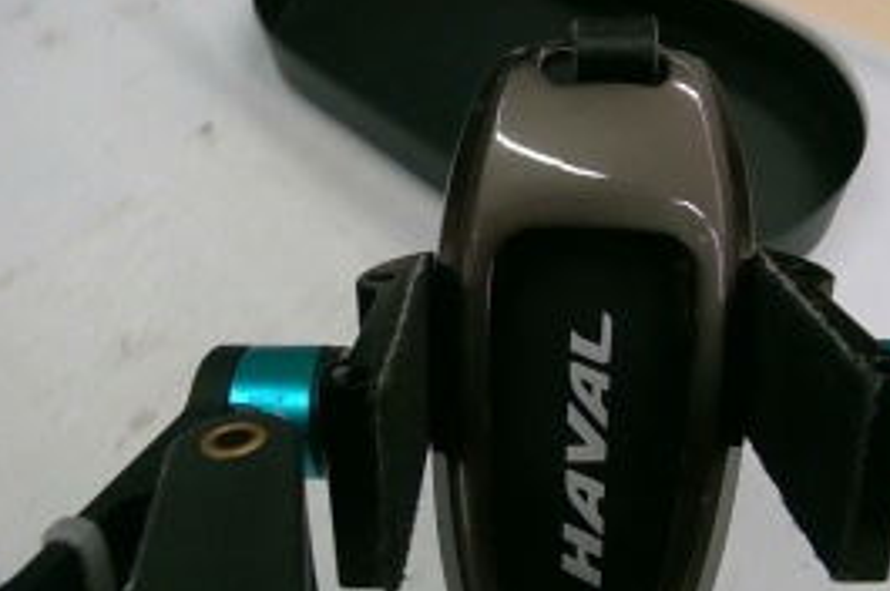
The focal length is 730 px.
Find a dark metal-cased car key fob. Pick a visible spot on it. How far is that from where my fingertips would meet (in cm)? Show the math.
Where the fingertips would meet: at (566, 338), depth ≈ 11.2 cm
Dark metal-cased car key fob: at (596, 230), depth ≈ 8.9 cm
Forward = object depth − fingertip depth = 8.9 − 11.2 = -2.3 cm
Right of the fingertips ≈ 0.2 cm
Down from the fingertips ≈ -1.5 cm
Total distance = √(forward² + right² + down²) = √((-2.3)² + 0.2² + (-1.5)²) = 2.8 cm
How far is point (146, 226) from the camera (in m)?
0.30
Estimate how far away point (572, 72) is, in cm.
10.6
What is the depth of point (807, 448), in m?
0.08
